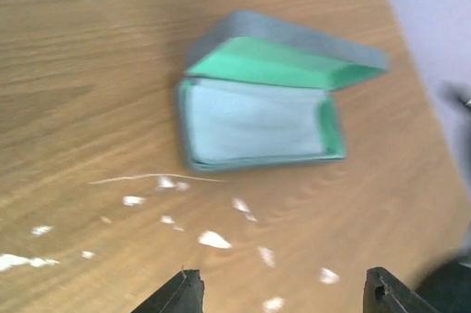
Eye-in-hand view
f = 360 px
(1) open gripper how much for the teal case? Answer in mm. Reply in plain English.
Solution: The teal case: about 106 mm.
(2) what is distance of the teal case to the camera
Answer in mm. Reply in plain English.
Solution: About 297 mm from the camera.
